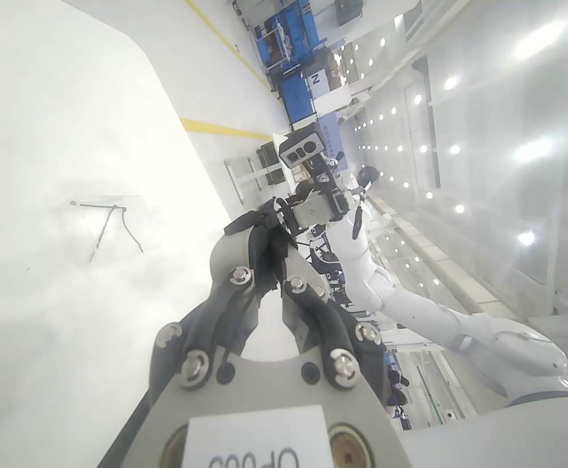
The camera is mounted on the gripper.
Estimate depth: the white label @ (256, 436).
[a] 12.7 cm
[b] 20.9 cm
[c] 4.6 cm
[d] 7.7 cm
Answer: c
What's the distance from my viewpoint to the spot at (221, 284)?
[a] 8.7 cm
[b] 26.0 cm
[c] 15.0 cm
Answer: a
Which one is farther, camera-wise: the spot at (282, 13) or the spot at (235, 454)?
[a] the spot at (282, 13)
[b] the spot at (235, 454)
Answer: a
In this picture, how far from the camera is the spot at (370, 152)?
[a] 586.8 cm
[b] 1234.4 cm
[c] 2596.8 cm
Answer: a
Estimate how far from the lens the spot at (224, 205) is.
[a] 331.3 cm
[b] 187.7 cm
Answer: b
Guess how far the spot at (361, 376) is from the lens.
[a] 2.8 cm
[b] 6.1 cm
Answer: b
